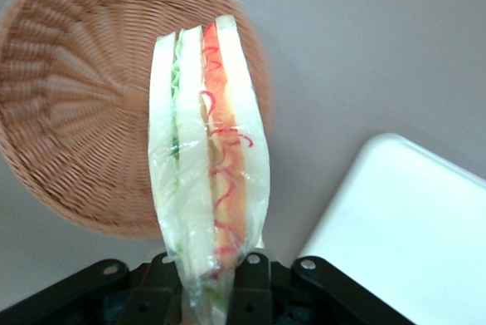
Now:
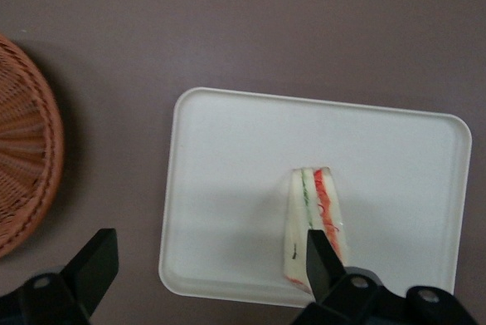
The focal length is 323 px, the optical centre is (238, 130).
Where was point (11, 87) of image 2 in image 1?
hidden
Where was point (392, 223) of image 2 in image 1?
out of view
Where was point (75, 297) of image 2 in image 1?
on the gripper
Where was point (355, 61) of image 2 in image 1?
out of view
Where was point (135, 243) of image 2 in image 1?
hidden
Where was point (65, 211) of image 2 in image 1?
hidden
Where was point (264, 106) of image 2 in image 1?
[452, 179]
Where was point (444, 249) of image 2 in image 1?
out of view
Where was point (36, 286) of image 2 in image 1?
on the gripper
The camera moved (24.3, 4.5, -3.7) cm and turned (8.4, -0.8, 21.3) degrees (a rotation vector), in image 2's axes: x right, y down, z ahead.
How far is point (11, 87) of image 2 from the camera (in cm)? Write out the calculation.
In image 1: hidden, so can't triangulate
Depth: about 39.8 cm
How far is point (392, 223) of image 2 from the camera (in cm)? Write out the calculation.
In image 1: out of view, so can't triangulate
Depth: about 41.3 cm
